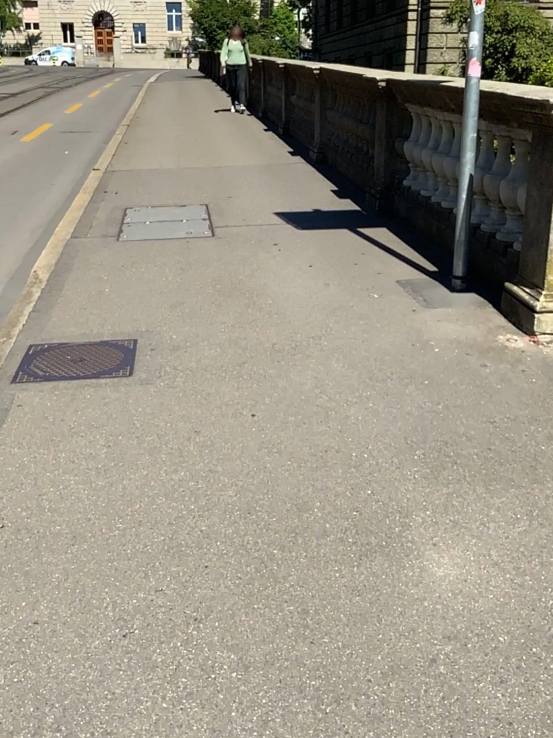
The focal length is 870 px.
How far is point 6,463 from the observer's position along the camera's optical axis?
2944mm

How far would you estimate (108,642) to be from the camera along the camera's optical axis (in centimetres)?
208

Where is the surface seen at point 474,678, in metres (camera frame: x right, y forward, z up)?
(0.43, 1.95, -0.68)

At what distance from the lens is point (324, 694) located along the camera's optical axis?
6.26ft

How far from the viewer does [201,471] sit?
113 inches

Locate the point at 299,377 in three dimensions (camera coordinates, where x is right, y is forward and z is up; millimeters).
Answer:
(96, 3649, -37)

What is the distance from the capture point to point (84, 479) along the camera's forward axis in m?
2.83

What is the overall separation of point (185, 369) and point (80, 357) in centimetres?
49

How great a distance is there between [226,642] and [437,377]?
1854 millimetres

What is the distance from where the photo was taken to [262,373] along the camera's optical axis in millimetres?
3698

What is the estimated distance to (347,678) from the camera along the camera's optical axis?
1953mm

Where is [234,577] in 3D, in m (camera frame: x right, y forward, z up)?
(-0.11, 2.32, -0.55)

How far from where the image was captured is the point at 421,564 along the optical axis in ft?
7.73

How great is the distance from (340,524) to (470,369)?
141 cm

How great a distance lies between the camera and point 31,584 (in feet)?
7.54
